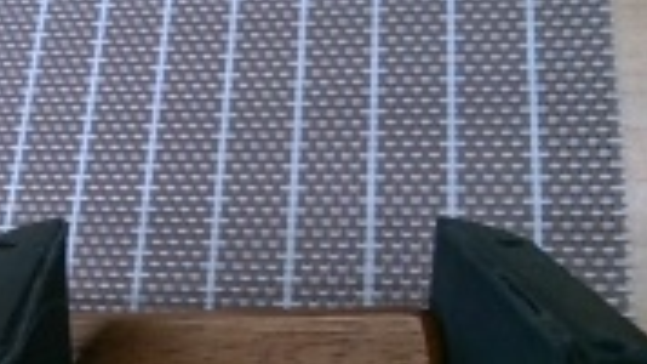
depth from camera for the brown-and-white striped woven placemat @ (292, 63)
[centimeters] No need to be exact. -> 14
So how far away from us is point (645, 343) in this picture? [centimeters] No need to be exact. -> 7
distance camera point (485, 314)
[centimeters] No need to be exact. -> 9
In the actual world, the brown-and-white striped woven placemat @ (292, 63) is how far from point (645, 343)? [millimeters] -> 85
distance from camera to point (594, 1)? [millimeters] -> 143
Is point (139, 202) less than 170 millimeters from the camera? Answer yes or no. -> yes
